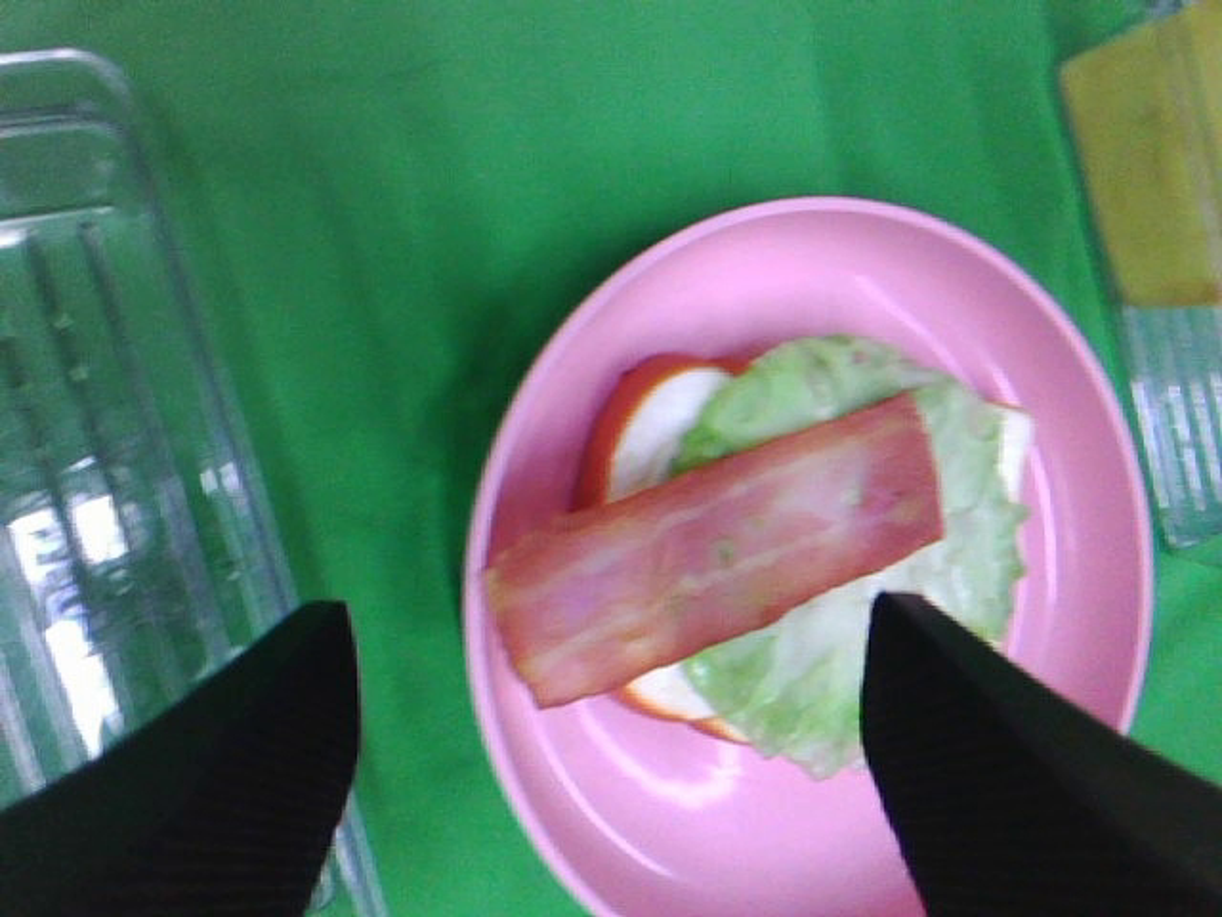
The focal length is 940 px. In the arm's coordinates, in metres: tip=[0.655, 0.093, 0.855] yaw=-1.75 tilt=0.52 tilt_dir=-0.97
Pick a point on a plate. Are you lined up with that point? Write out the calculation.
Plate: at (655, 816)
Where the gripper would land: (410, 538)
Gap right in the picture ≈ 0.064 m
Gap up in the picture ≈ -0.075 m
Picture right, in the arm's axes = (cos(yaw), sin(yaw)) = (cos(-1.75), sin(-1.75)) = (-0.178, -0.984)
Picture up, in the arm's axes = (-sin(yaw), cos(yaw)) = (0.984, -0.178)
Move = gap right × picture right + gap up × picture up = 0.064 × (-0.178, -0.984) + (-0.075) × (0.984, -0.178) = (-0.085, -0.050) m
Goal = tip + move = (0.655, 0.093) + (-0.085, -0.050) = (0.570, 0.043) m
Distance to move = √((-0.085)² + (-0.050)²) = 0.099 m
Lined up (within 0.02 m)? 0.099 ≥ 0.02, so no
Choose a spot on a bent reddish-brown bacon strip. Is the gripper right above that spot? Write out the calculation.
Bent reddish-brown bacon strip: at (638, 581)
Where the gripper would land: (410, 538)
Gap right in the picture ≈ 0.047 m
Gap up in the picture ≈ -0.008 m
Picture right, in the arm's axes = (cos(yaw), sin(yaw)) = (cos(-1.75), sin(-1.75)) = (-0.178, -0.984)
Picture up, in the arm's axes = (-sin(yaw), cos(yaw)) = (0.984, -0.178)
Move = gap right × picture right + gap up × picture up = 0.047 × (-0.178, -0.984) + (-0.008) × (0.984, -0.178) = (-0.016, -0.045) m
Goal = tip + move = (0.655, 0.093) + (-0.016, -0.045) = (0.639, 0.048) m
Distance to move = √((-0.016)² + (-0.045)²) = 0.048 m
Lined up (within 0.02 m)? 0.048 ≥ 0.02, so no
